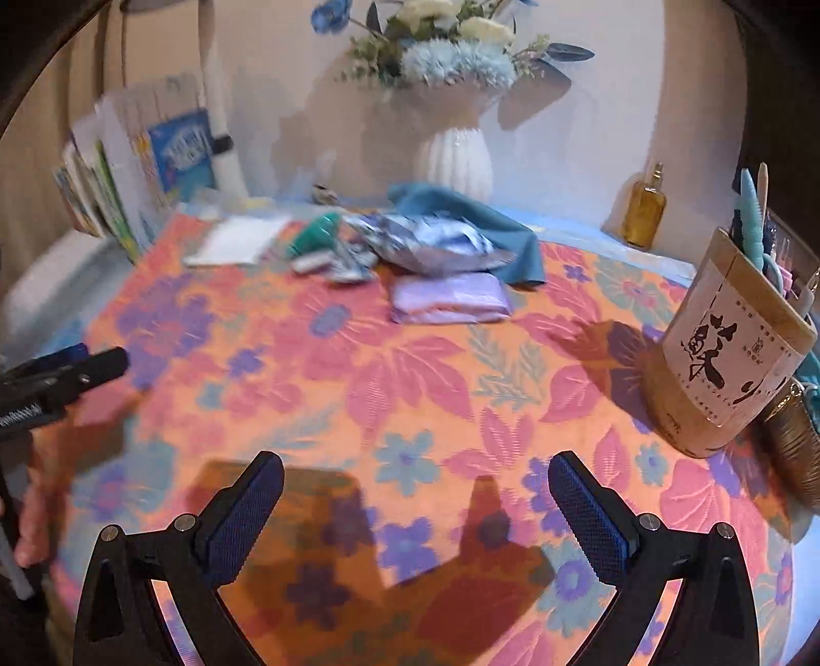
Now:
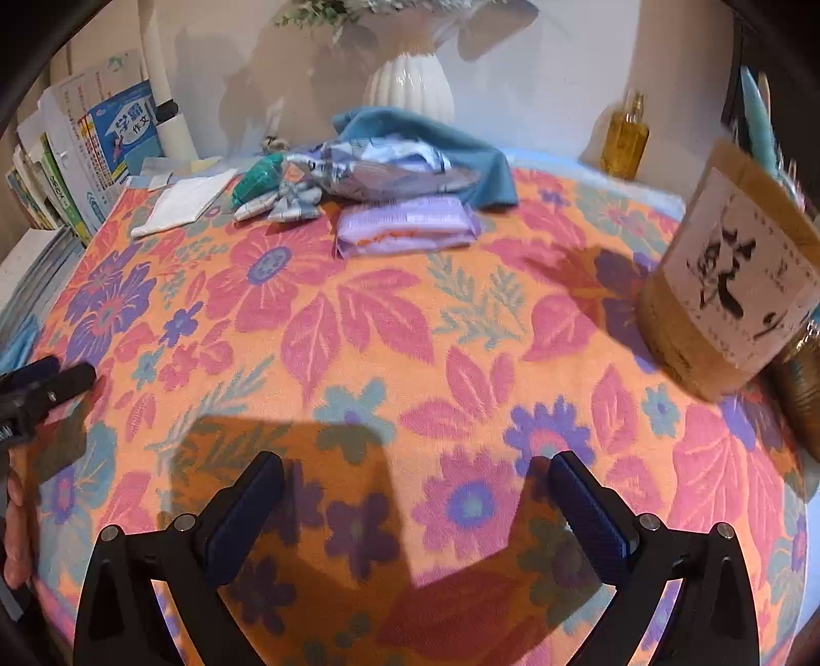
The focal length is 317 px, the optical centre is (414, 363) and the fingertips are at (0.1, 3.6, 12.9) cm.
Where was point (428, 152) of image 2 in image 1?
[473, 234]
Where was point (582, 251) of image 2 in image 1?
[597, 325]
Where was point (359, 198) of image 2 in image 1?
[411, 269]
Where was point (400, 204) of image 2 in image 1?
[447, 279]
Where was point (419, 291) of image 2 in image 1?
[461, 359]
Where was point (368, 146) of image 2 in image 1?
[422, 223]
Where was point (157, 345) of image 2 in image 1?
[221, 377]
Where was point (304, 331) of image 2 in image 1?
[364, 385]
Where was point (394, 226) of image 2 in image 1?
[442, 301]
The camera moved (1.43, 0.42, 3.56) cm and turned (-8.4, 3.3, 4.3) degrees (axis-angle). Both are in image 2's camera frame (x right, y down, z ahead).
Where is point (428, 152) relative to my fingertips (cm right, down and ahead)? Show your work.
In image 1: (473, 234)
Lens distortion: too large to triangulate
Depth ≈ 16.8 cm
Right of the camera ≈ 0.9 cm
Down from the camera ≈ -13.4 cm
Offset = (right, down, depth) - fingertips = (0.9, -13.4, 16.8) - (0.1, 3.6, 12.9) = (0.8, -17.0, 3.9) cm
Would closing now pinch that exact spot? no
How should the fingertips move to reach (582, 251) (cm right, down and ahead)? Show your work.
In image 1: (597, 325)
Lens distortion: too large to triangulate
Depth ≈ 18.4 cm
Right of the camera ≈ 11.5 cm
Down from the camera ≈ -7.6 cm
Offset = (right, down, depth) - fingertips = (11.5, -7.6, 18.4) - (0.1, 3.6, 12.9) = (11.4, -11.2, 5.5) cm
Would closing now pinch that exact spot? no
